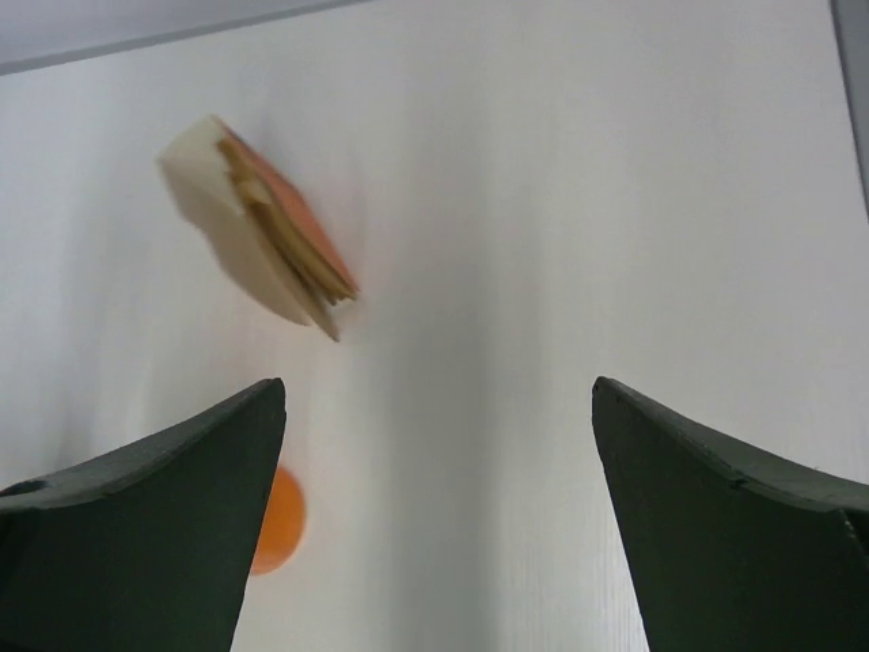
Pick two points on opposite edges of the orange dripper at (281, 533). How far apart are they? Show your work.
True span ≈ 7.3 cm
Edges: (272, 570), (295, 479)
Span in pixels = sqrt((295 - 272)^2 + (570 - 479)^2) = 94 px
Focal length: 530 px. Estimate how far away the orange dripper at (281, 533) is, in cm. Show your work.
Depth = focal length * true span / span in pixels = 530 * 7.3 / 94 = 41.2 cm
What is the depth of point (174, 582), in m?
0.088
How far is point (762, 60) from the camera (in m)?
0.419
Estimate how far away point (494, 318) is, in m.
0.429
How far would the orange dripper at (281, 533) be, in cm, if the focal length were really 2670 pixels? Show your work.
Depth = focal length * true span / span in pixels = 2670 * 7.3 / 94 = 207.4 cm
